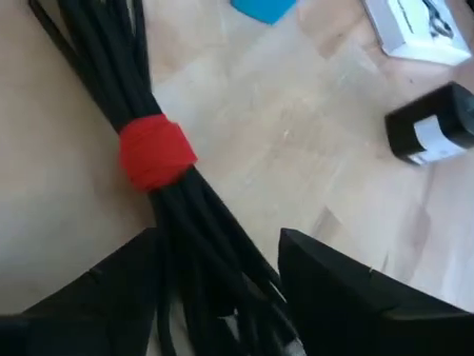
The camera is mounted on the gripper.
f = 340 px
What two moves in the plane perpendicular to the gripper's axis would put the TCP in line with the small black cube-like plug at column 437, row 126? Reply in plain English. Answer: Aligning the claw with the small black cube-like plug at column 437, row 126 in the gripper's frame takes 11.9 cm right and 2.2 cm up.
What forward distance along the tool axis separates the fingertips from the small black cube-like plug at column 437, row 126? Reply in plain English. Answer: The fingertips would draw level with the small black cube-like plug at column 437, row 126 after a forward move of 8.4 cm.
